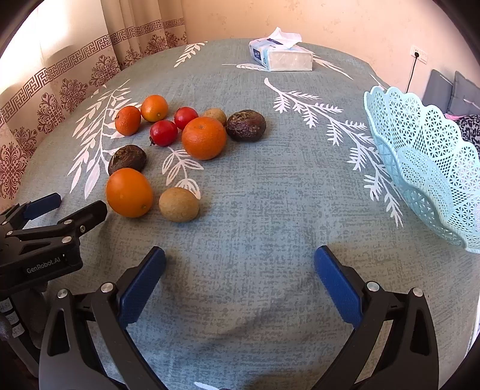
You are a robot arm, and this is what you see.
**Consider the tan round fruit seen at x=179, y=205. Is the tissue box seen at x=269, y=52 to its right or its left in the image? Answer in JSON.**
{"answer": "right"}

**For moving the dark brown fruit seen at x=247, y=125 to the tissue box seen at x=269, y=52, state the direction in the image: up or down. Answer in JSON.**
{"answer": "up"}

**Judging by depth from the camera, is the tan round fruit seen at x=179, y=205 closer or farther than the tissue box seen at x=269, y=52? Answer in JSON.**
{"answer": "closer"}

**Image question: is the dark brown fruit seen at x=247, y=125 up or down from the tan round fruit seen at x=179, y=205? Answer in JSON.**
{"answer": "up"}

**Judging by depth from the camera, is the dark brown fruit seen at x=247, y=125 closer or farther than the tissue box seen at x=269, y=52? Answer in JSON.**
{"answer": "closer"}

